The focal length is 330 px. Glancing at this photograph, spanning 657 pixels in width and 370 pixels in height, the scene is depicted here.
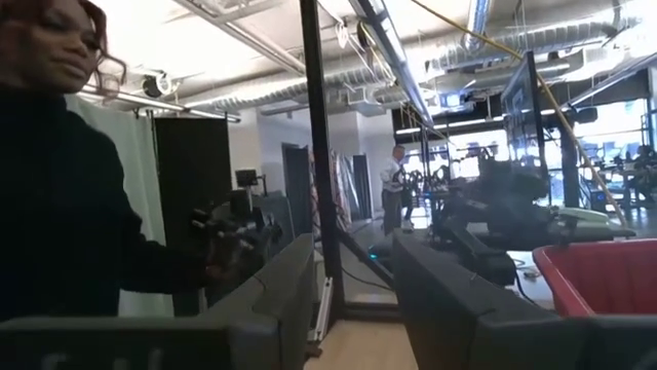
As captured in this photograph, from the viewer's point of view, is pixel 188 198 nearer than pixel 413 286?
No

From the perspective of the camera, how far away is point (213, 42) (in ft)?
12.650

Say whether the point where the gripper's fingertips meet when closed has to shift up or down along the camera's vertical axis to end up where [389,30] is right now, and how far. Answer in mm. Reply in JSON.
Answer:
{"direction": "up", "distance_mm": 1227}

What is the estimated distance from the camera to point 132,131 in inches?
83.09

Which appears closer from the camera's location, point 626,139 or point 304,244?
point 304,244

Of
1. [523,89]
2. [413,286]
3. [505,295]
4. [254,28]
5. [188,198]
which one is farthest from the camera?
[254,28]

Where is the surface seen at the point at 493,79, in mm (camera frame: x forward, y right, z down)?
(4864, 2491, -1590)

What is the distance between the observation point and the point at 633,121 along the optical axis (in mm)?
4318

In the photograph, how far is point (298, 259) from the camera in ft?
0.273

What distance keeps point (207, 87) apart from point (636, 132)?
595.9cm

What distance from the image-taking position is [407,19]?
144.91 inches

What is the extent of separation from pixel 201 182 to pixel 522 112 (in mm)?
1999

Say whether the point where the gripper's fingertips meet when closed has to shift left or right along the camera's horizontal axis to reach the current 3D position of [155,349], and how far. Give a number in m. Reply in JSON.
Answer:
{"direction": "left", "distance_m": 0.028}

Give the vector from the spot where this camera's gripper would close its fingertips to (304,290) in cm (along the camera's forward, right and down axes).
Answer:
(-3.0, -1.5, 0.6)

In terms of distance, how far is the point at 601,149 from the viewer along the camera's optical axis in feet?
14.715

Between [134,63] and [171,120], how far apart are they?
7.948 feet

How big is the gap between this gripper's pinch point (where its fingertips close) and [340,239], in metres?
0.714

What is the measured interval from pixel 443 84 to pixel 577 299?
5217 mm

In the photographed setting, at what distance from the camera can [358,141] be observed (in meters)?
5.434

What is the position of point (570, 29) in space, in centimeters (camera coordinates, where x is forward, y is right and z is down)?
(372.9, 279.5, -179.6)

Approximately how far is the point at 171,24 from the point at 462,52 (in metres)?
3.385

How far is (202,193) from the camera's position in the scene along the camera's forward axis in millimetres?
2353

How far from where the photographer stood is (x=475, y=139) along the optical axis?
489.4 cm

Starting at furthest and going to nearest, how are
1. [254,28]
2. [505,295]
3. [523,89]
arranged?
1. [254,28]
2. [523,89]
3. [505,295]

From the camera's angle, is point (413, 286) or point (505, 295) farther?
point (413, 286)

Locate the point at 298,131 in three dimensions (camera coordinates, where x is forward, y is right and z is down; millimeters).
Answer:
(5584, -446, -945)

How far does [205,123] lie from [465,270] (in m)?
2.518
